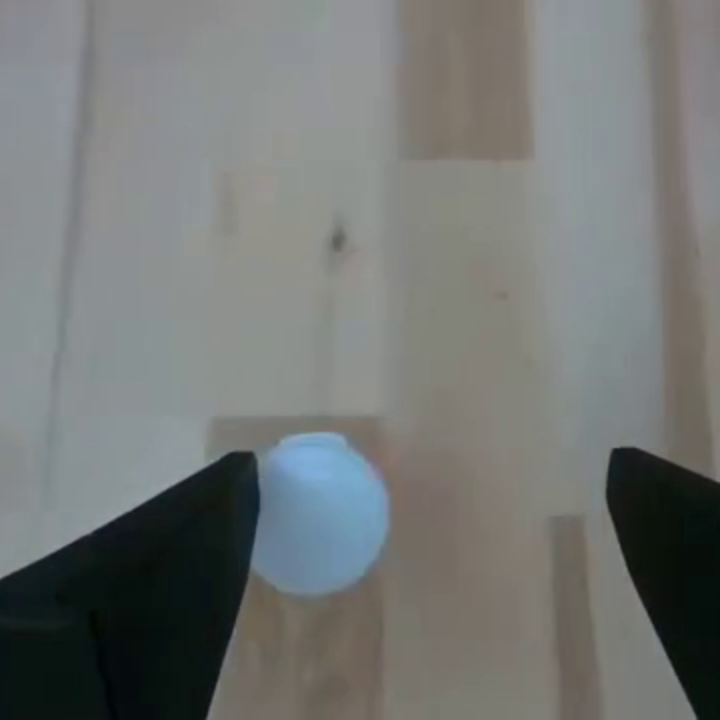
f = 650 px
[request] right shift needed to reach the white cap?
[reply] Nope
